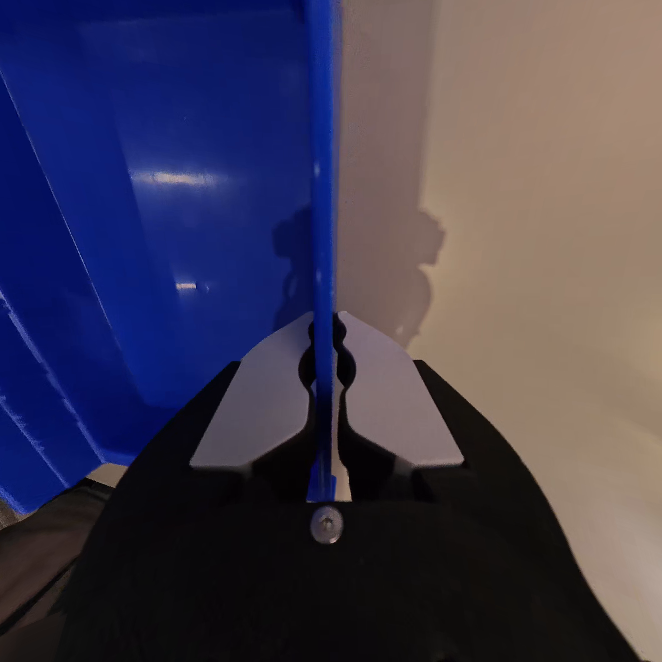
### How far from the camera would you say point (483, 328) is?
0.175 meters

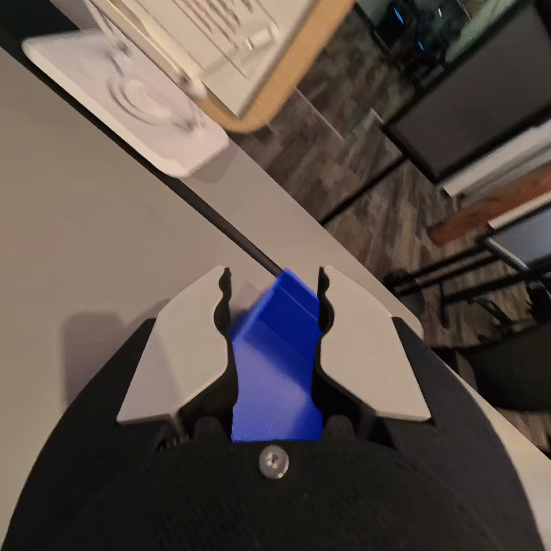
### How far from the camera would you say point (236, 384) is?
0.078 meters

